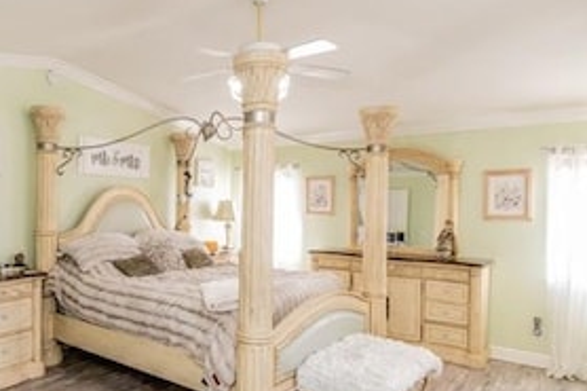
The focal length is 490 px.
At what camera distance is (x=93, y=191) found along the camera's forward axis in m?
5.05

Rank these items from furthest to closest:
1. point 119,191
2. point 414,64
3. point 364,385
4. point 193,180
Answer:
point 193,180, point 119,191, point 414,64, point 364,385

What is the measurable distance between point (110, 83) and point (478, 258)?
430 centimetres

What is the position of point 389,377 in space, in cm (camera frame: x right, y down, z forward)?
(54, 115, 329)

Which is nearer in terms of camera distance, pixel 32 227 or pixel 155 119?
pixel 32 227

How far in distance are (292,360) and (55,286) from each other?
231 cm

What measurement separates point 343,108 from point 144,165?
2.37 metres

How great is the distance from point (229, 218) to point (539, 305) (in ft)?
11.9

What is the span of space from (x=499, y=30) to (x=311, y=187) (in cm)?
346

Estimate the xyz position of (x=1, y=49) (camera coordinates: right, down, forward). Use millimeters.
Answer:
(-2560, -1275, 3821)

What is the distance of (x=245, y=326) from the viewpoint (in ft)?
9.98

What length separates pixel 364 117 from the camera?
456 cm

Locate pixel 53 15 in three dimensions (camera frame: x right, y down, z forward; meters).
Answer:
(-1.73, -1.28, 3.22)

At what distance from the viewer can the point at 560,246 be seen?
17.5 feet

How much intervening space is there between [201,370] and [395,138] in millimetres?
3875

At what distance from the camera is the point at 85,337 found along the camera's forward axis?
3996 mm

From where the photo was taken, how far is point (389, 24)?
11.5ft

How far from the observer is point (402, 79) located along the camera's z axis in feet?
15.4

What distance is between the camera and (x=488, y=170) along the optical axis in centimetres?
576

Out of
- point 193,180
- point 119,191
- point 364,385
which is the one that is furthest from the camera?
point 193,180

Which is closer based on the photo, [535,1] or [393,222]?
[535,1]

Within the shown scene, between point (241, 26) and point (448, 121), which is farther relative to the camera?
point (448, 121)

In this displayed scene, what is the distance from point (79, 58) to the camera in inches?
170
